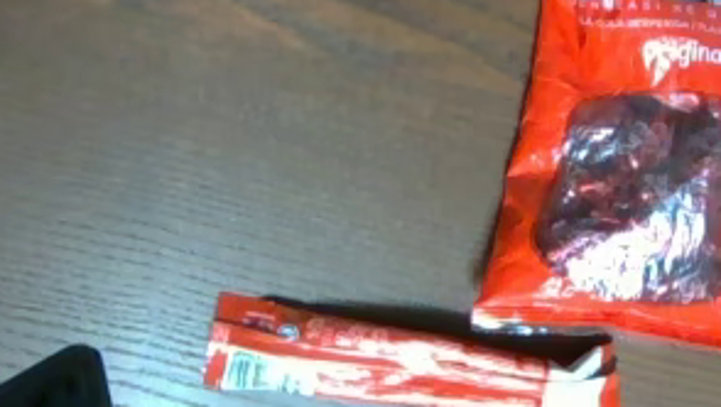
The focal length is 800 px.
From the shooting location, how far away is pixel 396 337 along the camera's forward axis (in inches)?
11.69

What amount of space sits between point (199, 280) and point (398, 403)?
0.279 ft

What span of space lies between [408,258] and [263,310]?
56 mm

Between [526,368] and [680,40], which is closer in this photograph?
[680,40]

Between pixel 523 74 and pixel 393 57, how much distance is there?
0.050 metres

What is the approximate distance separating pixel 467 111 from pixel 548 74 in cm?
3.3

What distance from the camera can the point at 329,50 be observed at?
0.954 ft

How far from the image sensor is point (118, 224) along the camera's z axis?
0.974 feet

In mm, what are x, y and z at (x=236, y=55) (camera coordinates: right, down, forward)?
(-44, -54, 290)

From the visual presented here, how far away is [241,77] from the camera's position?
29.1 cm

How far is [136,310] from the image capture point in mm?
301

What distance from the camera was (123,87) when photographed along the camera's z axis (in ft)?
0.953

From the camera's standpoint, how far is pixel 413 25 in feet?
0.953

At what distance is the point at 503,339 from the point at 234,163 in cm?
12.0

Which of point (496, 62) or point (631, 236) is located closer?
point (631, 236)

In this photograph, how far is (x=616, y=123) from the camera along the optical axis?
0.895 ft

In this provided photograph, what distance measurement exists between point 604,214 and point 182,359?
0.160 metres

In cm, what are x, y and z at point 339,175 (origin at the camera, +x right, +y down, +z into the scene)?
(-0.7, -1.1, 29.7)

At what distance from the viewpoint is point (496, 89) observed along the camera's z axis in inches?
11.60

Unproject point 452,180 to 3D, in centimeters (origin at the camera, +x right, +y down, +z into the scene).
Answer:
(3.5, -0.9, 29.9)
